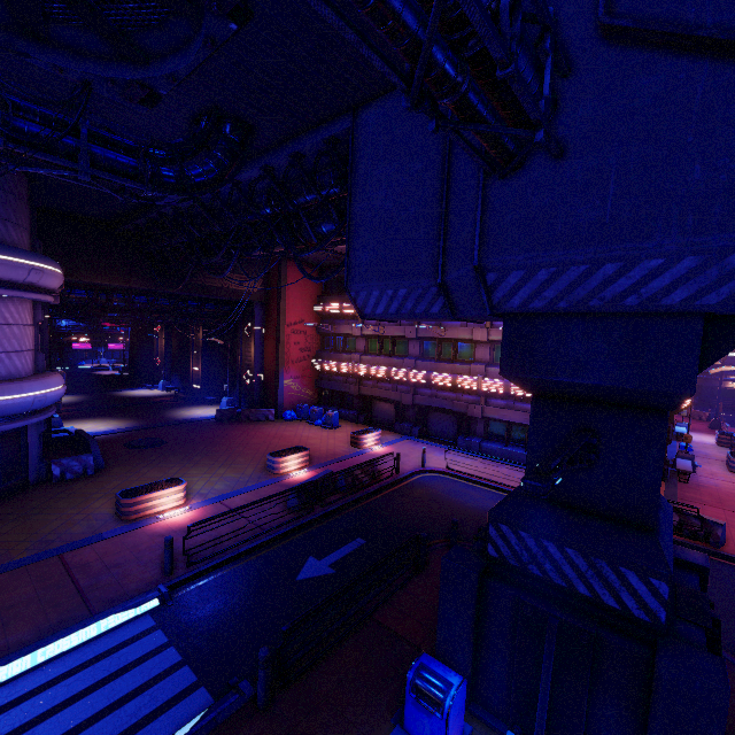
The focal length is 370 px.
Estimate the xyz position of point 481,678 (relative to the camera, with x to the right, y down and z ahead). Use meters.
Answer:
(2.12, 5.76, 6.81)

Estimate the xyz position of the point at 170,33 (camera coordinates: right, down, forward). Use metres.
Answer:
(-3.44, -5.83, 6.42)

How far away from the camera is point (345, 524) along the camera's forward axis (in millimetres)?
13820

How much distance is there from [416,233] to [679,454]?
22.9 metres

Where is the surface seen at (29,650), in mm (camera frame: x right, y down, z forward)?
(-7071, 5919, 7684)

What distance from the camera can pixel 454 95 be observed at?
3.93m

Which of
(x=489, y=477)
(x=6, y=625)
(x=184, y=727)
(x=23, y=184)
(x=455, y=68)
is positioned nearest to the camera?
(x=455, y=68)

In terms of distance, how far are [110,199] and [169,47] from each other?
44.7 feet

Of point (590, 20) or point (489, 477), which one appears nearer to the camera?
point (590, 20)

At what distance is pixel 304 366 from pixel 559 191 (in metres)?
27.1

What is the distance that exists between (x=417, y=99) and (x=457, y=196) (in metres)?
3.33

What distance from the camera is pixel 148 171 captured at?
8586 millimetres

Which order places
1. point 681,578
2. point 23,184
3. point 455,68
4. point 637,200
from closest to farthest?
point 455,68
point 637,200
point 681,578
point 23,184

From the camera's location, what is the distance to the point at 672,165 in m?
4.46

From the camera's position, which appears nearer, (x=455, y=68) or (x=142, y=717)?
(x=455, y=68)

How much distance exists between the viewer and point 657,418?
5652mm

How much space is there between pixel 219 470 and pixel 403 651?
42.1 ft

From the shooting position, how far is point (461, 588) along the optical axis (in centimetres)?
684

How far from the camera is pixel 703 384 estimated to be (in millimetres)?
51125

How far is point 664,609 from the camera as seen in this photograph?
5.36 metres

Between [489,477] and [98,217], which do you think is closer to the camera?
[489,477]

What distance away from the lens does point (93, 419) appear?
2644 cm

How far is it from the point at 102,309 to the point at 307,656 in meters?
26.4
